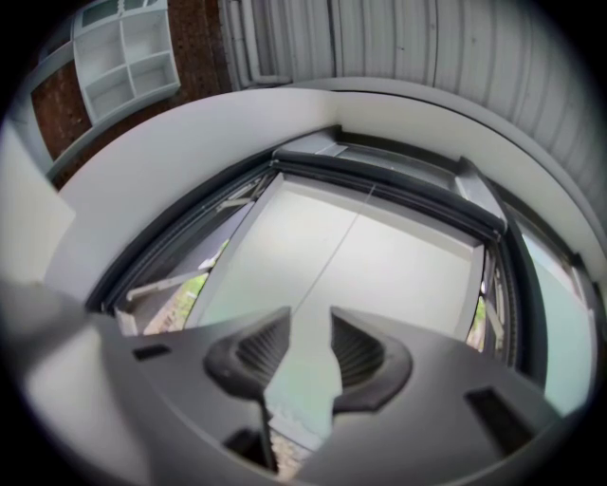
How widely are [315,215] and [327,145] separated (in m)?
0.682

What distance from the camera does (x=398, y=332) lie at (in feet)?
0.206

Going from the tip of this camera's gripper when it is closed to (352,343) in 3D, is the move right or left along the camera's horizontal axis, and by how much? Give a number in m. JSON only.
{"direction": "right", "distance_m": 0.036}

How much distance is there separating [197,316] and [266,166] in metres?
0.651

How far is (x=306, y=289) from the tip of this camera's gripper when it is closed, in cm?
31.4

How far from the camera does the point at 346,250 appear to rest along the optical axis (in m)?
0.423

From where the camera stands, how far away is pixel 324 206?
505mm

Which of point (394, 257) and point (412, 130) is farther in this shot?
point (412, 130)

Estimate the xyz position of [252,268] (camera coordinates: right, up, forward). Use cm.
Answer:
(-19.1, -10.3, 47.7)

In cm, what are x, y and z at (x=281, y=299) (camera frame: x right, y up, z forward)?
(-7.9, -18.4, 41.0)

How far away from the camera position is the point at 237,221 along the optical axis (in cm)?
53.8

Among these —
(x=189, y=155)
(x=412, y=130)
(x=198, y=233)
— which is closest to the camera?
(x=189, y=155)

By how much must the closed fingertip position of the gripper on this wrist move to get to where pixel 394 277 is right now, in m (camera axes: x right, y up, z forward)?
(0.250, -0.056, 0.251)

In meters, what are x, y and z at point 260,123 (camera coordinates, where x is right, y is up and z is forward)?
(-0.188, 0.460, 0.467)

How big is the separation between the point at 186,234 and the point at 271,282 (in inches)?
11.92

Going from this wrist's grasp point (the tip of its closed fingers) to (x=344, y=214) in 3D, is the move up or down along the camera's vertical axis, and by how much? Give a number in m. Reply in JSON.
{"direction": "up", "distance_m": 0.137}

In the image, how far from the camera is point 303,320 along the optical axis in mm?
372

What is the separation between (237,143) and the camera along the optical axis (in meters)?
0.436

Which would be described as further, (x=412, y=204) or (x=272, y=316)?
(x=412, y=204)

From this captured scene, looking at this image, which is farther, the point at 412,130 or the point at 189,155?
the point at 412,130

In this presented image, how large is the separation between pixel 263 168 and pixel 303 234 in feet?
0.961

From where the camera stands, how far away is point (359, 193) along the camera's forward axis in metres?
0.430

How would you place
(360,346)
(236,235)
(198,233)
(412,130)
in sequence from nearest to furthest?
(360,346), (198,233), (236,235), (412,130)

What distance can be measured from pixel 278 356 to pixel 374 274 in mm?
359

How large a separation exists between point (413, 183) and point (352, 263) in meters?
0.285

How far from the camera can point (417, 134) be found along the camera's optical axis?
661mm

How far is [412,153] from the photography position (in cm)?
74.1
